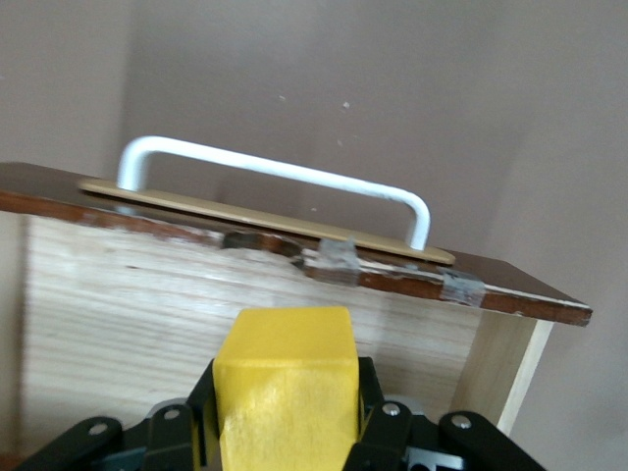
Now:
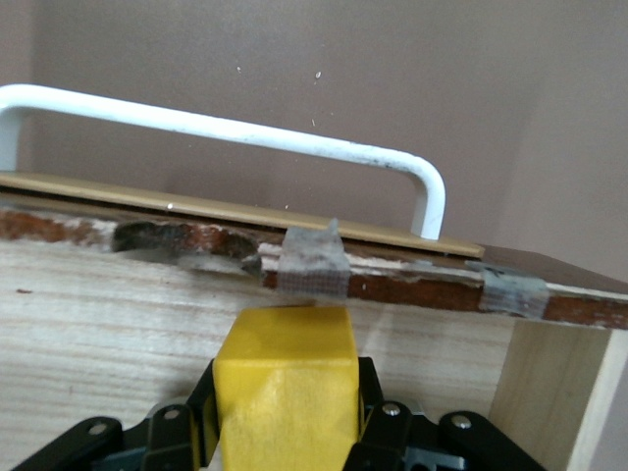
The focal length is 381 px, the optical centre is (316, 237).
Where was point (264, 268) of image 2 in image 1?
[305, 264]
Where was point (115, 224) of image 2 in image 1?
[222, 234]
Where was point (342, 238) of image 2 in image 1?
[356, 247]
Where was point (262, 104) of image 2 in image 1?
[299, 126]
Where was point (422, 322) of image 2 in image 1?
[412, 307]
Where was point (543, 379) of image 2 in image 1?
[495, 353]
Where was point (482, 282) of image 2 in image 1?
[442, 281]
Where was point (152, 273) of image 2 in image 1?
[220, 260]
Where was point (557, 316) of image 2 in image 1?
[490, 306]
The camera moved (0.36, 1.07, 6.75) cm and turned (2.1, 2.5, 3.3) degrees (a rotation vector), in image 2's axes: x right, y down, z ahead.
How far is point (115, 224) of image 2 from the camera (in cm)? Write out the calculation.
Same point in image 1: (222, 234)
Lens distortion: small
With the camera's turn undone = (222, 234) rotated by (-2.1, -2.5, -3.3) degrees = (204, 254)
Disparity in x = 204 − 115 = 89 px
Pixels from centre = 204 − 316 = -112 px
Depth = (focal length × move right − pixels from centre × move ahead) / disparity = (381 × 0.36 − (-112) × 6.75) / 89 = (137.16 − (-756)) / 89 = 893.16 / 89 = 10.0 cm
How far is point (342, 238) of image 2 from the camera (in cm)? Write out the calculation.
Same point in image 1: (356, 247)
Lens distortion: small
With the camera's turn undone = (356, 247) rotated by (-2.1, -2.5, -3.3) degrees = (340, 259)
Disparity in y = 259 − 238 = 21 px
Pixels from centre = 259 − 237 = 22 px
Depth = (focal length × move down − pixels from centre × move ahead) / disparity = (381 × 1.07 − 22 × 6.75) / 21 = (407.67 − 148.5) / 21 = 259.17 / 21 = 12.3 cm
